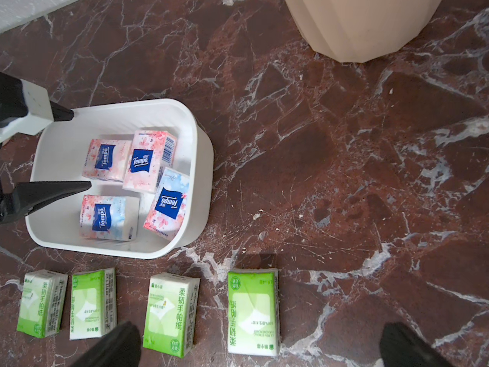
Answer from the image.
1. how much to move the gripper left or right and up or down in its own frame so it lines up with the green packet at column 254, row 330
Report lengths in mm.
Left 6 millimetres, down 144 millimetres.
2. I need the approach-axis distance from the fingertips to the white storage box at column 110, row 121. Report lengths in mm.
Approx. 282 millimetres.
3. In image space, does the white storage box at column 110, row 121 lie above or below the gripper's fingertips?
Above.
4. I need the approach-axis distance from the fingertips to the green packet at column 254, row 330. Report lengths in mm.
Approx. 103 millimetres.
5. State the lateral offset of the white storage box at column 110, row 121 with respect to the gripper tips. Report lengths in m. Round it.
Left 0.21 metres.
